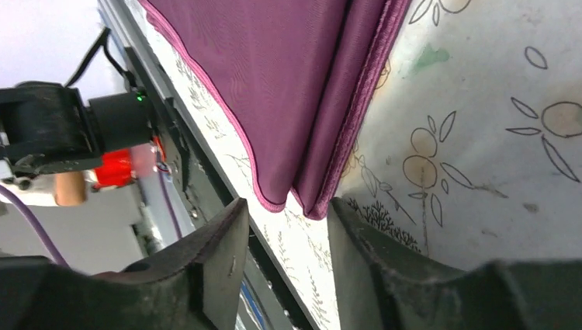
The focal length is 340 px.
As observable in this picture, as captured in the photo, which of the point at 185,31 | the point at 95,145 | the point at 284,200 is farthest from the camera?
the point at 95,145

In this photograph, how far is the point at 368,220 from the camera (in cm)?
13.6

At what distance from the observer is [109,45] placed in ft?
1.728

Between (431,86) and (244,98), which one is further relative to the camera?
(244,98)

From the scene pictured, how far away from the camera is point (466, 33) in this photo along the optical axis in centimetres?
8.3

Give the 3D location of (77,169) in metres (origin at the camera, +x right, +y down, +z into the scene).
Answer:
(-0.228, 0.005, 0.356)

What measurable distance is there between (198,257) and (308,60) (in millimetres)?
76

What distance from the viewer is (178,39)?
25.5cm

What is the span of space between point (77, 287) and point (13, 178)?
1.319 ft

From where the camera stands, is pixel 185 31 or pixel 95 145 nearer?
pixel 185 31

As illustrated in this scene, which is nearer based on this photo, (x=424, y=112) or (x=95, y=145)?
(x=424, y=112)

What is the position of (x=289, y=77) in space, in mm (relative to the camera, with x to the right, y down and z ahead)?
(-1, -36, 137)

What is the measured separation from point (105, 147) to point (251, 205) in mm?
218

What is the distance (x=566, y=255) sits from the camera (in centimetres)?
7.9

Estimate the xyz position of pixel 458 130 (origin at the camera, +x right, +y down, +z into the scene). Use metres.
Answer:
(0.046, -0.010, 0.092)

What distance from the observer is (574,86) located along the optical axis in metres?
0.069

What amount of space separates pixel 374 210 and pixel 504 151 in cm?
5.6

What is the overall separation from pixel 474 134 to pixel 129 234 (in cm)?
240.8

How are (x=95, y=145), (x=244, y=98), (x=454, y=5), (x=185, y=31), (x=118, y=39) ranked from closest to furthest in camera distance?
(x=454, y=5) < (x=244, y=98) < (x=185, y=31) < (x=95, y=145) < (x=118, y=39)

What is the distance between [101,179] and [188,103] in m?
0.656

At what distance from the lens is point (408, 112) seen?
4.11 inches

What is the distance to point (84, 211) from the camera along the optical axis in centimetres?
212.1

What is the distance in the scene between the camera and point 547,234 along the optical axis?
8.1 cm
